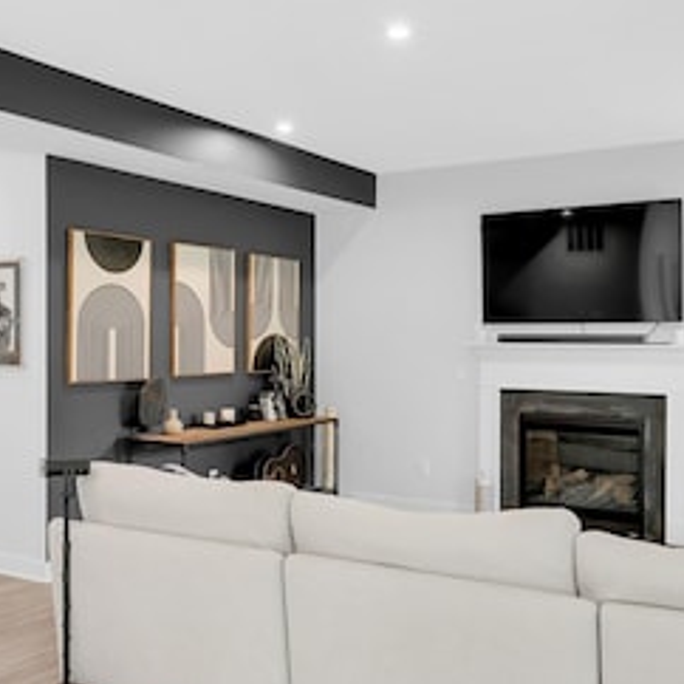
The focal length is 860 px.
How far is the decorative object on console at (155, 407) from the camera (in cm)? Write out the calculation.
Edges: (153, 377), (154, 432)
Physical size: about 34.4 cm
Size in pixels = sqrt((154 - 153)^2 + (432 - 377)^2) = 55 px
Distance from the camera = focal length * physical size / size in pixels = 860 * 34.4 / 55 = 537.9 cm
